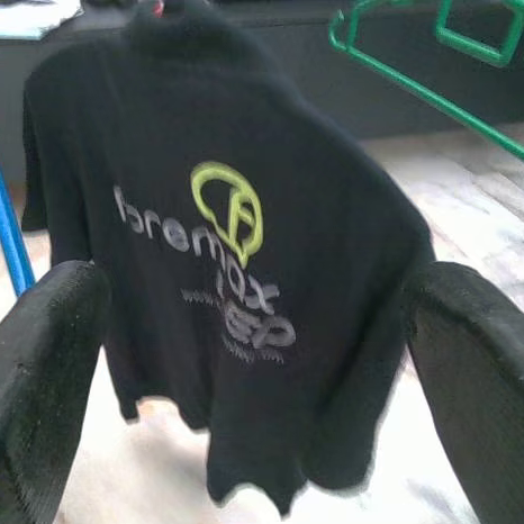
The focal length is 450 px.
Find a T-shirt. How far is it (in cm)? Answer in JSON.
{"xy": [232, 258], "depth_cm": 34.2}
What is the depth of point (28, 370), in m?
0.063
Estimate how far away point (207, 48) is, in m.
0.247
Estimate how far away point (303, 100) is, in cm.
23.7
